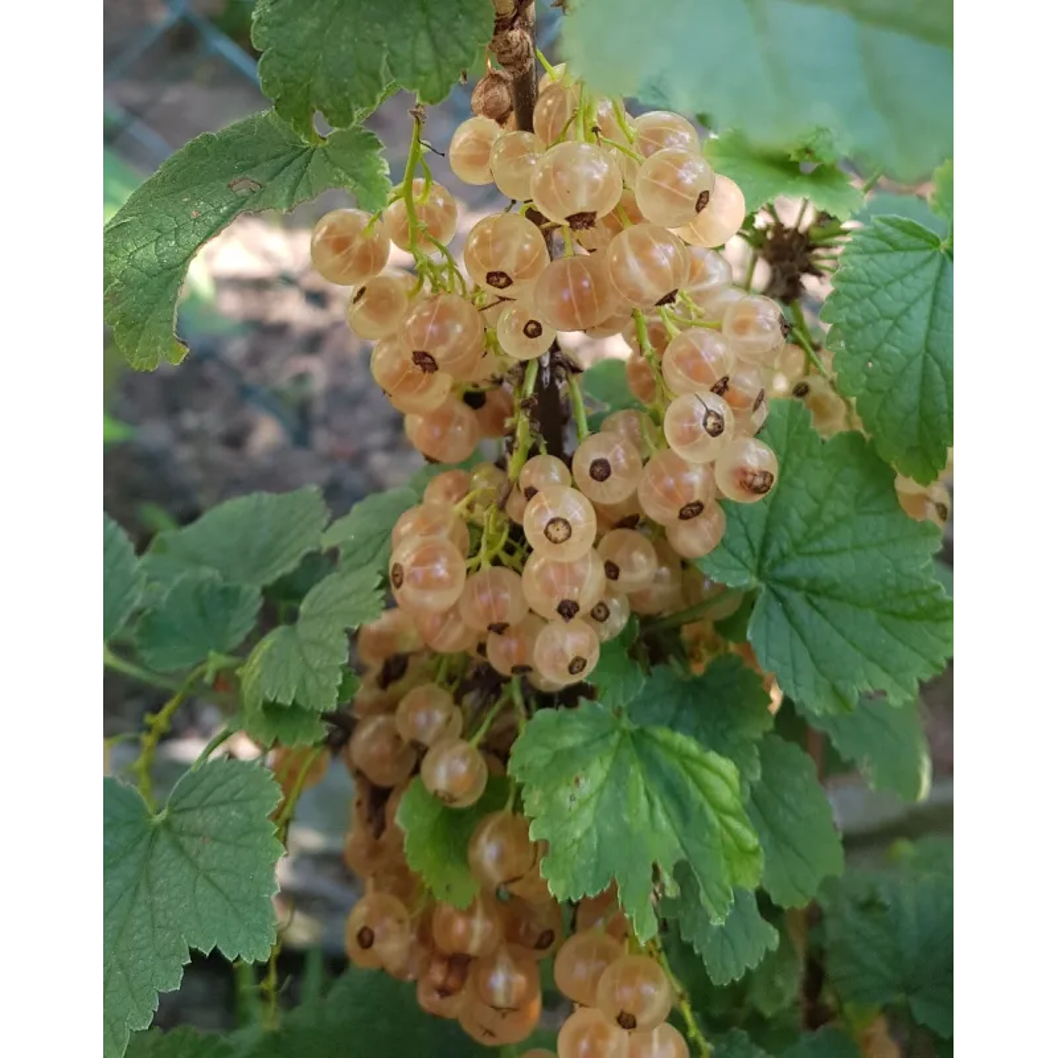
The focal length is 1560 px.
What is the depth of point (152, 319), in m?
0.17
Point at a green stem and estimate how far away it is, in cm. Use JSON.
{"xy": [158, 732], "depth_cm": 21.4}
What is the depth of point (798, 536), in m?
0.20
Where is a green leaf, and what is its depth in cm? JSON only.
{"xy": [835, 573], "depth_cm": 19.7}
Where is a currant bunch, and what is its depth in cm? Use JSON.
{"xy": [542, 517], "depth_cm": 17.8}
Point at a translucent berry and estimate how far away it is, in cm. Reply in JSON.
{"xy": [575, 184], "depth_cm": 16.4}
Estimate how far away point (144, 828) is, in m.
0.20
